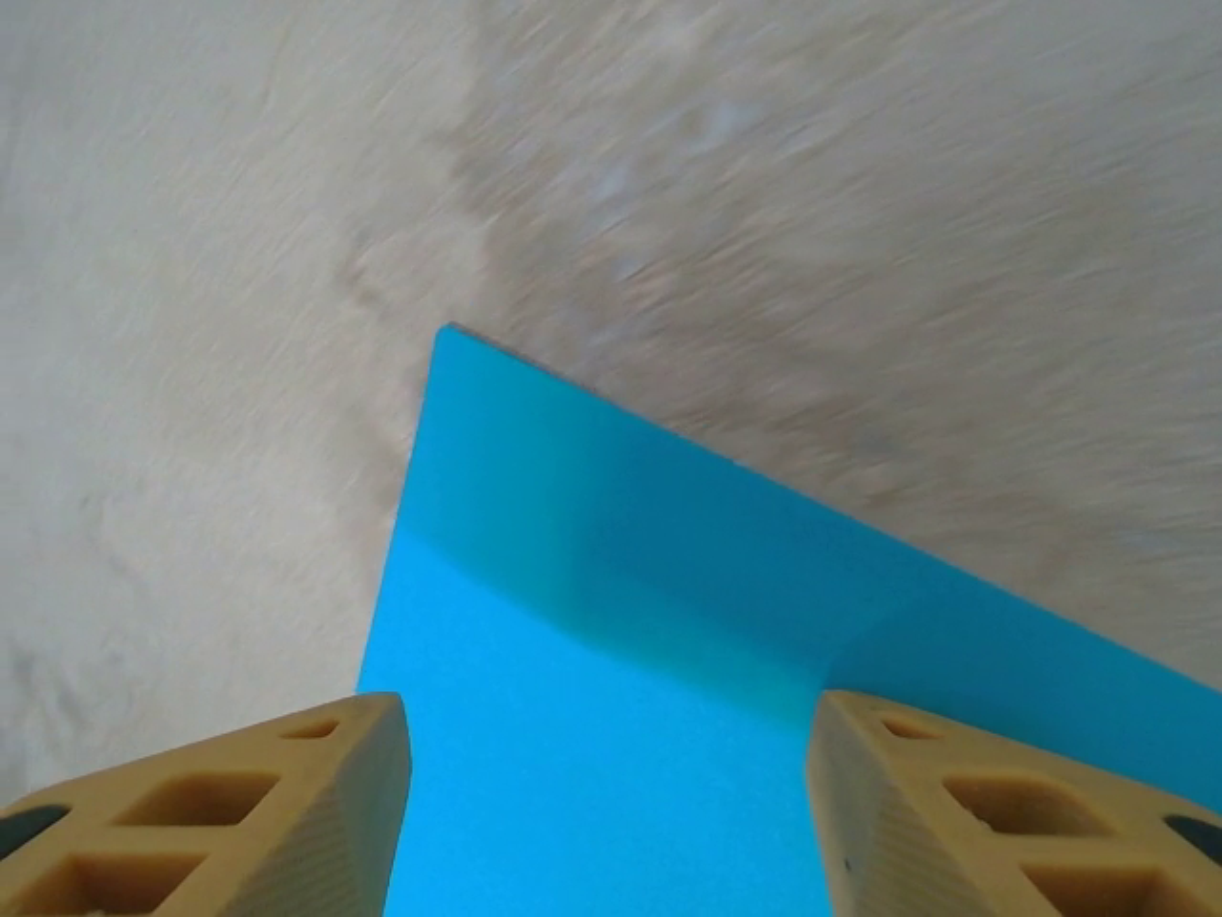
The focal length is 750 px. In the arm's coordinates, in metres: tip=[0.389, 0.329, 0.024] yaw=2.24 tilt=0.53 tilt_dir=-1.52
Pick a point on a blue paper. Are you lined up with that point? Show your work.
Blue paper: at (617, 619)
Where the gripper would land: (645, 688)
Error right in the image ≈ -0.004 m
Error up in the image ≈ 0.010 m
Image right, in the arm's axes = (cos(yaw), sin(yaw)) = (cos(2.24), sin(2.24)) = (-0.620, 0.784)
Image up, in the arm's axes = (-sin(yaw), cos(yaw)) = (-0.784, -0.620)
Move = error right · image right + error up · image up = -0.004 · (-0.620, 0.784) + 0.010 · (-0.784, -0.620) = (-0.005, -0.009) m
Goal = tip + move = (0.389, 0.329) + (-0.005, -0.009) = (0.384, 0.320) m
Distance to move = √((-0.005)² + (-0.009)²) = 0.010 m
Lined up (within 0.02 m)? 0.010 < 0.02, so yes
